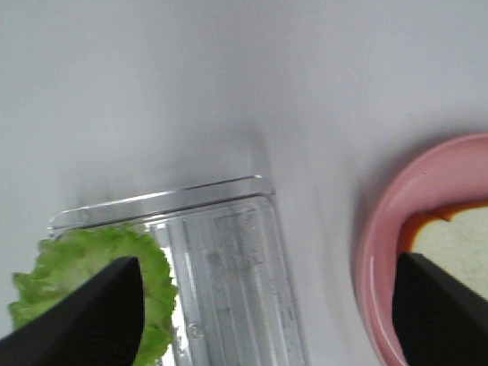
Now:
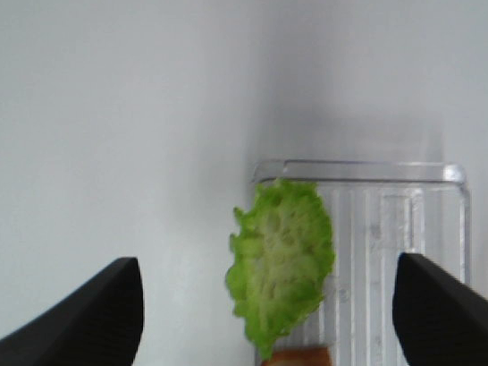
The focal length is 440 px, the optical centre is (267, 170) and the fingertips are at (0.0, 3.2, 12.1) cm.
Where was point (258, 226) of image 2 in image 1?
[62, 284]
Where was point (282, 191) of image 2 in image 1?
[80, 242]
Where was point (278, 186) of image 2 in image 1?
[68, 238]
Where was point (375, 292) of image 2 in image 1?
[227, 319]
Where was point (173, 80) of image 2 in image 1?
out of view
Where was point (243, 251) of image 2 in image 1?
[34, 315]
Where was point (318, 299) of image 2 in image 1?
[167, 341]
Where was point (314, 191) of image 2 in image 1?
[131, 231]
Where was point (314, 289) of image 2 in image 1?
[160, 332]
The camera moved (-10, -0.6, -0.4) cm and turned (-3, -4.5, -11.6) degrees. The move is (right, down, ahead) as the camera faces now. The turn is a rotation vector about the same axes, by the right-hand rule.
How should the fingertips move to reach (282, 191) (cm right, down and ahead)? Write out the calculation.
Same point in image 1: (80, 242)
Lens distortion: small
Without the rotation = (80, 242) rotated by (3, 4.5, 11.6) degrees = (112, 183)
Shift in x = 112 - 282 = -170 px
Pixels from centre = 112 - 267 = -155 px
Depth = (focal length * move right - pixels from centre * move ahead) / shift = (440 * (-10) - (-155) * (-0.4)) / (-170) = (-4400 - 62) / (-170) = -4462 / (-170) = 26.2 cm
Right of the camera = (x - centre x) * depth / focal length = (282 - 267) * 26.2 / 440 = 0.9 cm
Down from the camera = (y - centre y) * depth / focal length = (191 - 170) * 26.2 / 440 = 1.3 cm
Offset = (right, down, depth) - fingertips = (0.9, 1.3, 26.2) - (0.0, 3.2, 12.1) = (0.9, -1.9, 14.1) cm
Would closing now pinch that exact spot? no
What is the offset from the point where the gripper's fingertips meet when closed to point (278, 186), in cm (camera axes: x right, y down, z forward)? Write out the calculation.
Same point in image 1: (68, 238)
Lens distortion: small
Without the rotation = (68, 238) rotated by (3, 4.5, 11.6) degrees = (102, 177)
Shift in x = 102 - 278 = -176 px
Pixels from centre = 102 - 267 = -165 px
Depth = (focal length * move right - pixels from centre * move ahead) / shift = (440 * (-10) - (-165) * (-0.4)) / (-176) = (-4400 - 66) / (-176) = -4466 / (-176) = 25.4 cm
Right of the camera = (x - centre x) * depth / focal length = (278 - 267) * 25.4 / 440 = 0.6 cm
Down from the camera = (y - centre y) * depth / focal length = (186 - 170) * 25.4 / 440 = 0.9 cm
Offset = (right, down, depth) - fingertips = (0.6, 0.9, 25.4) - (0.0, 3.2, 12.1) = (0.6, -2.3, 13.3) cm
Would closing now pinch that exact spot? no
